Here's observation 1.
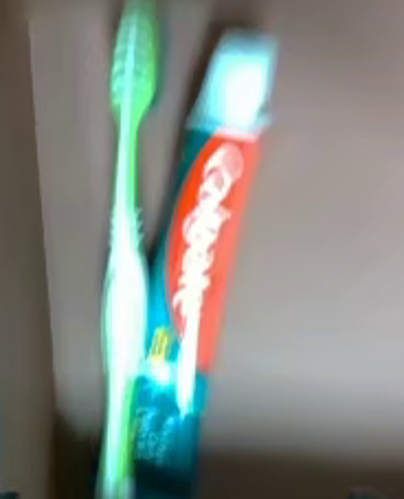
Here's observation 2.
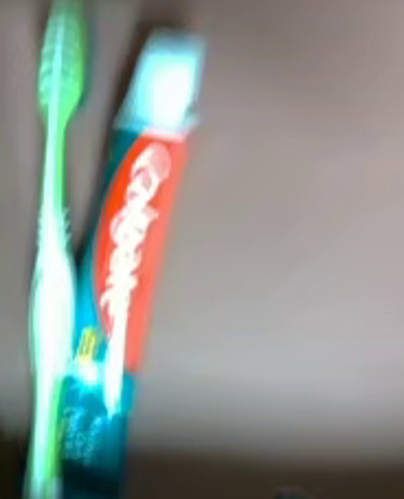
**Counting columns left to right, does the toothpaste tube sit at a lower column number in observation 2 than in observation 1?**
yes

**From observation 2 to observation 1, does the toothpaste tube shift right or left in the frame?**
right

